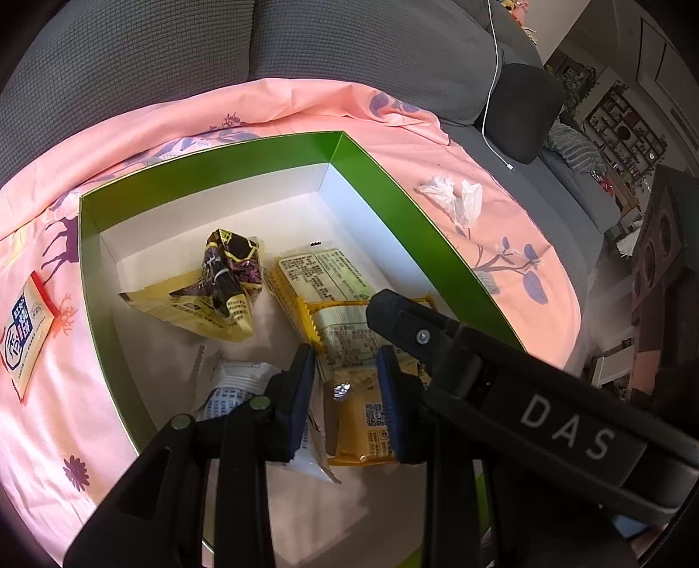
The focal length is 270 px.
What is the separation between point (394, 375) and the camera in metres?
0.091

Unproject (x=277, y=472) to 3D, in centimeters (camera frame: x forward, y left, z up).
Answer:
(12.6, 4.3, -11.0)

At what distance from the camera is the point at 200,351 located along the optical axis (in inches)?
5.68

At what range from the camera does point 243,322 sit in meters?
0.103

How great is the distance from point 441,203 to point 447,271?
155 millimetres

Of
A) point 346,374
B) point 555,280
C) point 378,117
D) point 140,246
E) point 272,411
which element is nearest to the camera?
point 272,411

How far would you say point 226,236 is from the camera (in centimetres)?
12.7

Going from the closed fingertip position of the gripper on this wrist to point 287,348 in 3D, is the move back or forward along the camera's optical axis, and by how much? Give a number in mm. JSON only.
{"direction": "forward", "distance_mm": 36}

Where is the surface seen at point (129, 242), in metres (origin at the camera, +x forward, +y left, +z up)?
(0.137, 0.153, 0.030)

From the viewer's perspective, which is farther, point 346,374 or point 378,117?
point 378,117

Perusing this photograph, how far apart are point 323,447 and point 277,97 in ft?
1.127

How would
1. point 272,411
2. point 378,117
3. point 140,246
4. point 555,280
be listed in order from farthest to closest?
point 378,117 > point 555,280 > point 140,246 > point 272,411

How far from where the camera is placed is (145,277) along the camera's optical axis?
0.148 meters

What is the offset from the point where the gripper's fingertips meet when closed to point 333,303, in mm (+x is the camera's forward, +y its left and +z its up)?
(13, 9, 26)

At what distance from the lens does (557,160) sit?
813 mm

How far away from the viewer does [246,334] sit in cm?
10.2

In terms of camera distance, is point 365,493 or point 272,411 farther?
point 365,493

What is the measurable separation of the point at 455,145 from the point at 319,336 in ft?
1.580

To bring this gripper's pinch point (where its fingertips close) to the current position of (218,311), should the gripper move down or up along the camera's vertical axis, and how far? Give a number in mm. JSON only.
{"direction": "up", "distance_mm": 22}

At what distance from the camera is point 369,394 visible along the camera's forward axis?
143mm

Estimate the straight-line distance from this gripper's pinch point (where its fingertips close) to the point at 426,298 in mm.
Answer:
92

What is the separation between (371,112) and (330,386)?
402mm

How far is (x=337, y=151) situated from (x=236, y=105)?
0.497 ft

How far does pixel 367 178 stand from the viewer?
19.6 centimetres

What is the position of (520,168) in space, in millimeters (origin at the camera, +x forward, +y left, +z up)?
(631, -514, 353)

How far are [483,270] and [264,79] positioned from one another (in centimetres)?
34.3

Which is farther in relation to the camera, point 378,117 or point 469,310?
point 378,117
